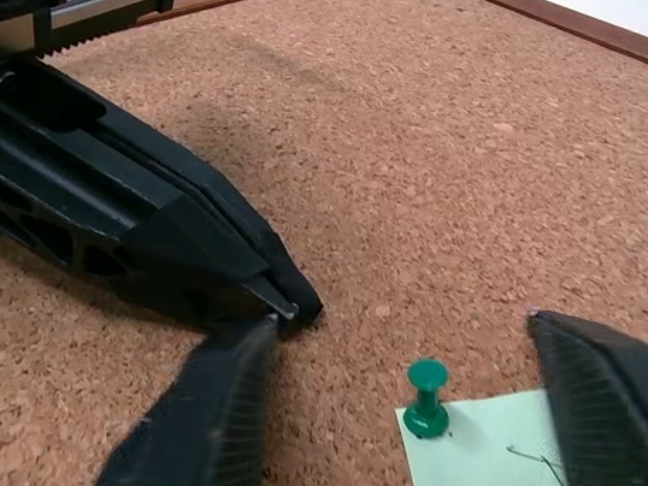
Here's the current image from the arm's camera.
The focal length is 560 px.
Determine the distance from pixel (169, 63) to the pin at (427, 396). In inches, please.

Around 6.4 inches

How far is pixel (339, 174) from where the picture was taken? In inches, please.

Around 6.0 inches

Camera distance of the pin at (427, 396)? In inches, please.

Around 3.5 inches

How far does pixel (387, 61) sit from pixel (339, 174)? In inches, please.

Around 2.9 inches

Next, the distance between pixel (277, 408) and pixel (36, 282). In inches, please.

Around 2.5 inches

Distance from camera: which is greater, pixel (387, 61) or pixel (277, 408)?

Pixel (387, 61)

